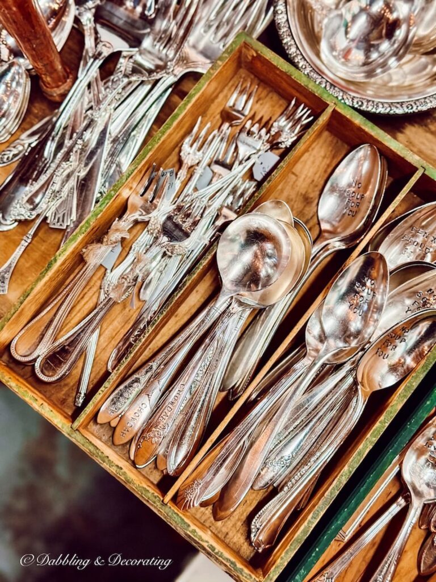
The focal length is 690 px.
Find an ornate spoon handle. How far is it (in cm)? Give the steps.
Position in the image: (203, 395)
Edges: (171, 474), (244, 307)
Span in pixels = √((244 − 171)² + (474 − 307)²) = 182 px
Real span ≈ 10.9 cm
Distance = focal length × real span ÷ span in pixels = 690 × 10.9 ÷ 182 = 41.3 cm
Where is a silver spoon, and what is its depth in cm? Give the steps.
Position in the image: (328, 348)
Edges: (191, 506), (384, 262)
Span in pixels = √((384 − 191)² + (506 − 262)²) = 311 px
Real span ≈ 18.8 cm
Distance = focal length × real span ÷ span in pixels = 690 × 18.8 ÷ 311 = 41.7 cm
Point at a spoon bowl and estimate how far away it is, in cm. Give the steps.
Position in the image: (252, 253)
Edges: (229, 292), (273, 219)
Span in pixels = √((273 − 229)² + (292 − 219)²) = 85 px
Real span ≈ 5.2 cm
Distance = focal length × real span ÷ span in pixels = 690 × 5.2 ÷ 85 = 42.2 cm
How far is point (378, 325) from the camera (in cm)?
43.0
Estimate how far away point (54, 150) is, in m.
0.447
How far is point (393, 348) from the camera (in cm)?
41.6
